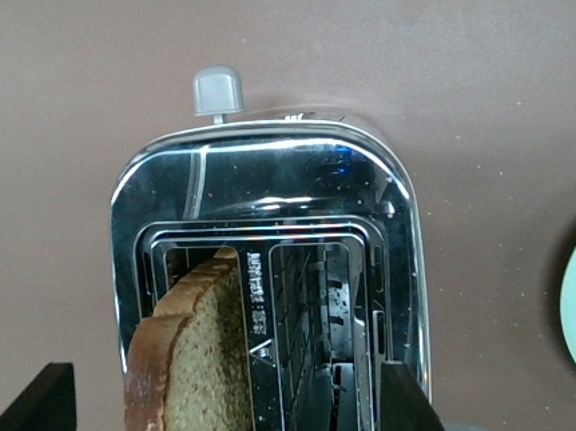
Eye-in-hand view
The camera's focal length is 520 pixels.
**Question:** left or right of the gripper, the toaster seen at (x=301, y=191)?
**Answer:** Right, I think.

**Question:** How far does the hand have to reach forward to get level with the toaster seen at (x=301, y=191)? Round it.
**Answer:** Close to 7cm.

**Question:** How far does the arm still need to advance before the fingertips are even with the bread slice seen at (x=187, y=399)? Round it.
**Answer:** The bread slice seen at (x=187, y=399) is 6cm ahead.

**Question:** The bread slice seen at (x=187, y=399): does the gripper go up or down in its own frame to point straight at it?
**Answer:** Shift down.

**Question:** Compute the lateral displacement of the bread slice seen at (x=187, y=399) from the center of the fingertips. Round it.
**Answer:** I'd say 2cm to the left.

